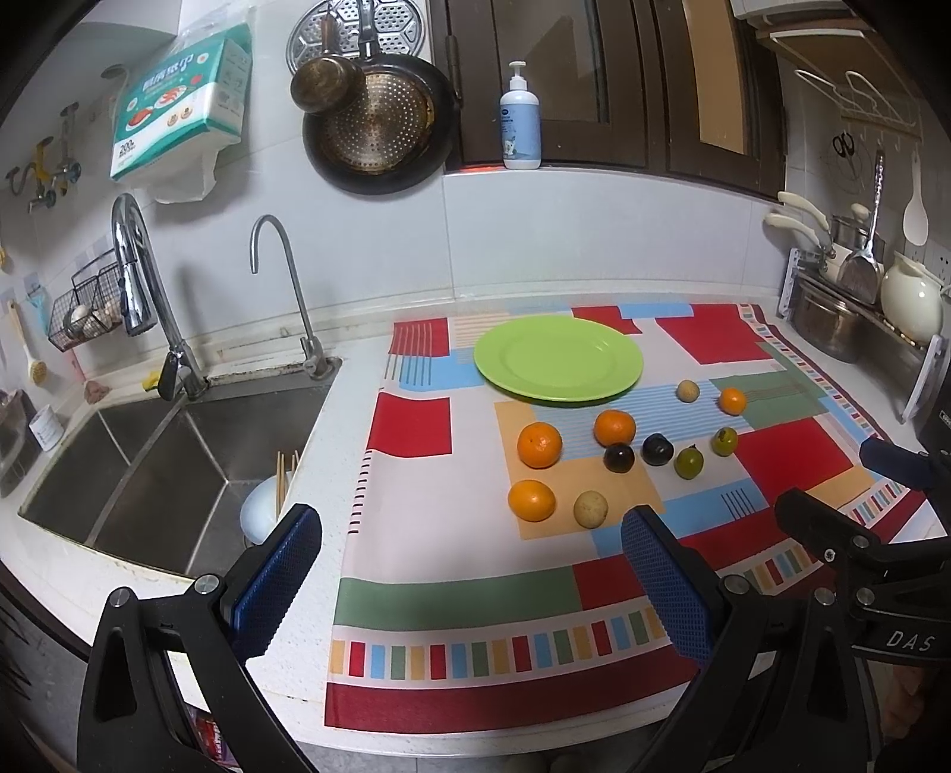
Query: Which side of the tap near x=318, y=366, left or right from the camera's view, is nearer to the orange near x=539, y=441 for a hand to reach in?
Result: right
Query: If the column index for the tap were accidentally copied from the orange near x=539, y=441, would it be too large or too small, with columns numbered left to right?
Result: too large
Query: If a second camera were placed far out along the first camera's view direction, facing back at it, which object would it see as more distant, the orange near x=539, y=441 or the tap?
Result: the orange
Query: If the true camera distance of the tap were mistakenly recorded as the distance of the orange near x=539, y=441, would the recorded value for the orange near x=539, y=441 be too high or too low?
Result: too high
